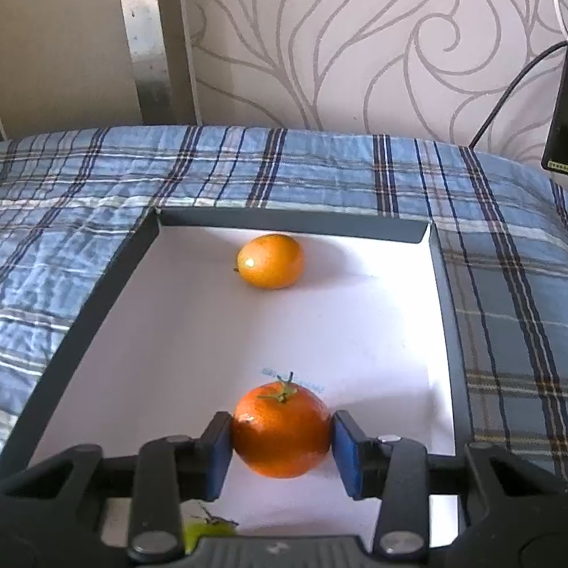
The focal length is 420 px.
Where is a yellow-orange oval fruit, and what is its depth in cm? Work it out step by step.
Location: (271, 262)
Edges: (237, 261), (304, 261)
Span in the image = 304 - 237 = 67 px
Real span ≈ 3.8 cm
Depth = focal length · real span / span in the image = 420 · 3.8 / 67 = 23.8 cm
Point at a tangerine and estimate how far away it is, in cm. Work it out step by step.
Location: (280, 426)
Edges: (246, 394), (317, 465)
Span in the image = √((317 - 246)² + (465 - 394)²) = 100 px
Real span ≈ 3.3 cm
Depth = focal length · real span / span in the image = 420 · 3.3 / 100 = 13.9 cm
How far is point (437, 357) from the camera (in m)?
0.187
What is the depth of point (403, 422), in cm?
18.2
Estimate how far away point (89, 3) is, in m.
0.374
